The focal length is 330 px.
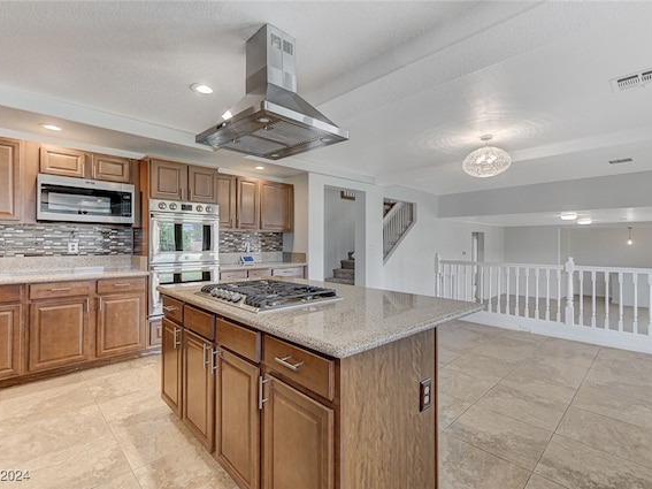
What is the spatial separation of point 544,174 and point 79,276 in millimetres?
6178

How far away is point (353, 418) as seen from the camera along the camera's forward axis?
118 centimetres

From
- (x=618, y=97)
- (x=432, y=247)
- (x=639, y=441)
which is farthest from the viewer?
(x=432, y=247)

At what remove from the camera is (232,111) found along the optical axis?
6.12ft

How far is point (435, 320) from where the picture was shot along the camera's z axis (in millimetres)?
1420

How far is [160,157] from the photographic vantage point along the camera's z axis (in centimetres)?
373

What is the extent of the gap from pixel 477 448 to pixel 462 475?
31 centimetres

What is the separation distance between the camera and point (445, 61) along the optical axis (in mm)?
2023

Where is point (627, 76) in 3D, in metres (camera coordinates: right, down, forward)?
(2.11, -1.17, 2.29)

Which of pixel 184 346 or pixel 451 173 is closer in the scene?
pixel 184 346

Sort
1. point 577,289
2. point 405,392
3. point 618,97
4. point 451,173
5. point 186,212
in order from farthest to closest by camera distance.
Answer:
point 577,289
point 451,173
point 186,212
point 618,97
point 405,392

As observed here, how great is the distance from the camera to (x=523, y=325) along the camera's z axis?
4715 mm

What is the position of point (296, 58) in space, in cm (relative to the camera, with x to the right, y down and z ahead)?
(-19, -120, 216)

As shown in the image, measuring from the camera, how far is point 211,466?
1883 mm

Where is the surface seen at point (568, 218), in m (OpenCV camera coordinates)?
(4.83, -0.52, 6.53)

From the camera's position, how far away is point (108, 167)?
11.8 ft

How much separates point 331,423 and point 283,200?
422cm

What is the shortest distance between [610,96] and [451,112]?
3.89 feet

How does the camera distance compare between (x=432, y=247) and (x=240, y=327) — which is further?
(x=432, y=247)

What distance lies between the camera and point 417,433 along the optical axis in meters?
1.47

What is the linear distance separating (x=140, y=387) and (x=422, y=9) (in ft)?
11.3

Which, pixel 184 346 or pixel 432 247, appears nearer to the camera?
pixel 184 346

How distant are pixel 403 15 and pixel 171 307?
228 centimetres
